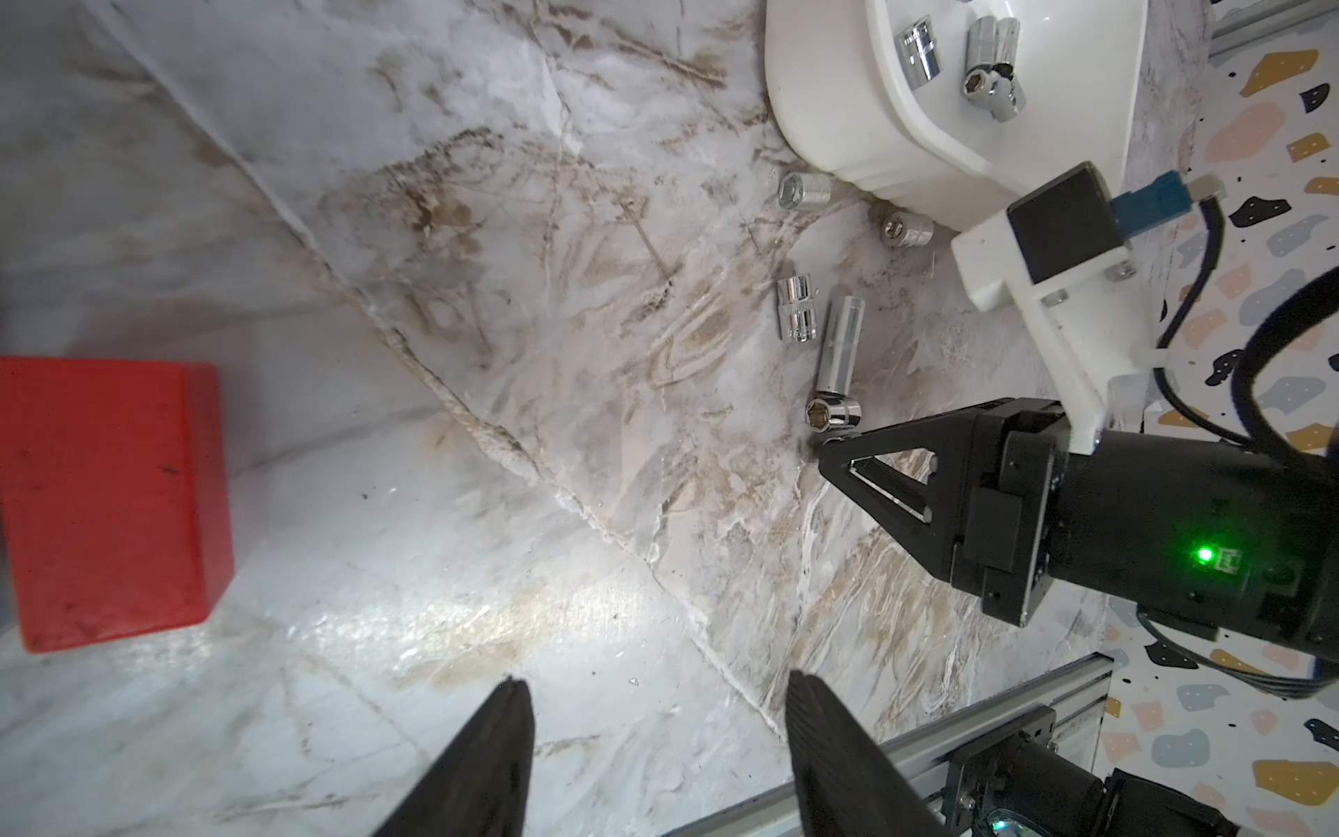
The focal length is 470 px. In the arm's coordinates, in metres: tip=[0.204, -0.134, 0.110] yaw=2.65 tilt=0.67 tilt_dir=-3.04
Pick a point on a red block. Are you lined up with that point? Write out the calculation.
Red block: at (114, 478)
Going straight down, the gripper lands at: (518, 553)
Gap right in the image ~ -0.092 m
Gap up in the image ~ 0.041 m
Image right, in the arm's axes = (cos(yaw), sin(yaw)) = (cos(2.65), sin(2.65)) = (-0.882, 0.472)
Image up, in the arm's axes = (-sin(yaw), cos(yaw)) = (-0.472, -0.882)
Move = gap right * image right + gap up * image up = -0.092 * (-0.882, 0.472) + 0.041 * (-0.472, -0.882) = (0.062, -0.080) m
New position = tip + move = (0.204, -0.134) + (0.062, -0.080) = (0.266, -0.214) m
Length of the move = sqrt(0.062**2 + (-0.080)**2) = 0.101 m
Lined up (within 0.02 m)? 0.101 >= 0.02, so no
